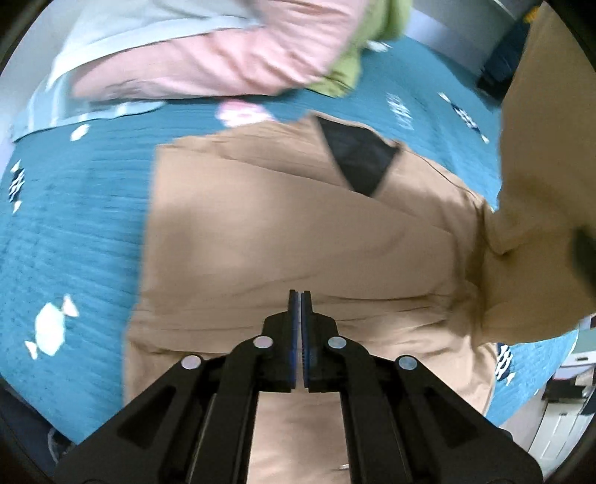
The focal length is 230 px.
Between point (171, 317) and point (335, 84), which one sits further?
point (335, 84)

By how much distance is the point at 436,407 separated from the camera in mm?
48

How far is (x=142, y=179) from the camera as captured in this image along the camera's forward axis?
8.67 inches

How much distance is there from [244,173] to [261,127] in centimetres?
7.5

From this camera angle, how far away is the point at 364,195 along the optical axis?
0.243 m

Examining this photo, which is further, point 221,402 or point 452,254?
point 452,254

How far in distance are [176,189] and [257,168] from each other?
0.281ft

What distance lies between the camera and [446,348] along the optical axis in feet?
0.660

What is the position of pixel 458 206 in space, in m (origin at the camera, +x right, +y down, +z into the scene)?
(0.223, -0.048, 0.263)

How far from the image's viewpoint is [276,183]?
0.745 ft

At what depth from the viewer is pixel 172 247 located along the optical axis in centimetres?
18.3

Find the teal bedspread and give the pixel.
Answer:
[75, 231]

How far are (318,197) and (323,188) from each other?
1.1 cm

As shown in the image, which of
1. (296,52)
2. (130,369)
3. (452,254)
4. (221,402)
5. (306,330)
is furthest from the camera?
(452,254)

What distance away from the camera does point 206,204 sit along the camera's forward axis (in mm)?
205

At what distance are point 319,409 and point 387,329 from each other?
0.328 feet

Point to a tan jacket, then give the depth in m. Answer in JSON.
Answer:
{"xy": [298, 231], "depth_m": 0.218}

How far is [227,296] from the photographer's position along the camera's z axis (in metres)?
0.184

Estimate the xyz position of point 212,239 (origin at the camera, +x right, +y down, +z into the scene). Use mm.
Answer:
(-77, -1, 198)
